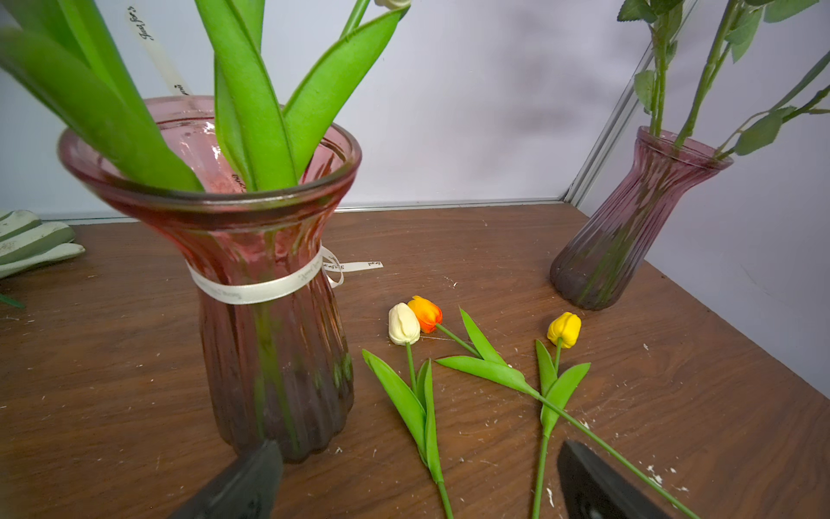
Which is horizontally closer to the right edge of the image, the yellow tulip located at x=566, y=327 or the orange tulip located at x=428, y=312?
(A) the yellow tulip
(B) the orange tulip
(A)
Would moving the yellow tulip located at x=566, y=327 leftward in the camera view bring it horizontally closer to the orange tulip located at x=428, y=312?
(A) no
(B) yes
(B)
